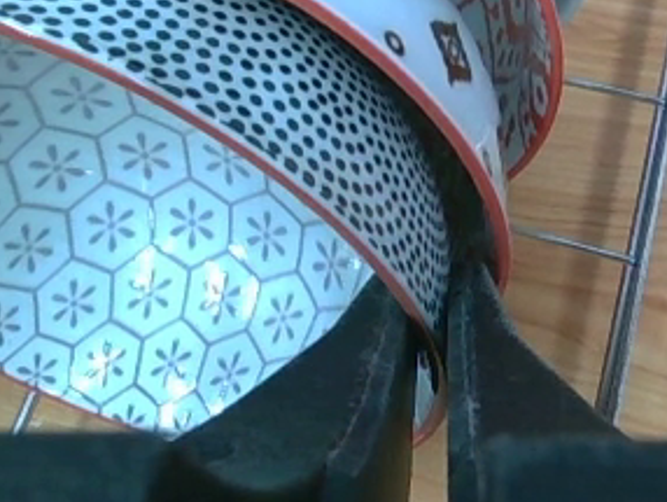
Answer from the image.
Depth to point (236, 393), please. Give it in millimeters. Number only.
183
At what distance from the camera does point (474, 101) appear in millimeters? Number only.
137
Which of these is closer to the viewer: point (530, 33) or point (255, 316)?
point (530, 33)
